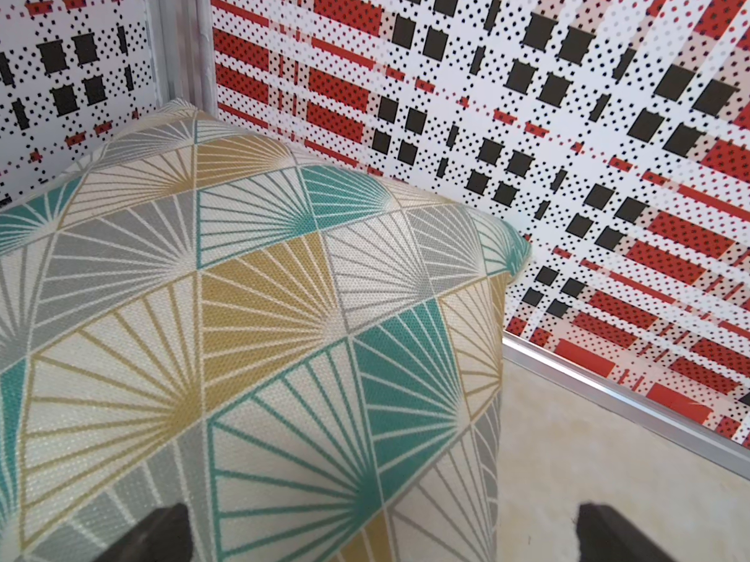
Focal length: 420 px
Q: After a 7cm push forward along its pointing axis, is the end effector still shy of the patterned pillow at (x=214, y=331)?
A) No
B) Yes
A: B
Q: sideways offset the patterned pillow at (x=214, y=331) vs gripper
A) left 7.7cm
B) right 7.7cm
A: A
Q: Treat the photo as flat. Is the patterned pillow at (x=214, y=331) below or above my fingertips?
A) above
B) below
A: A
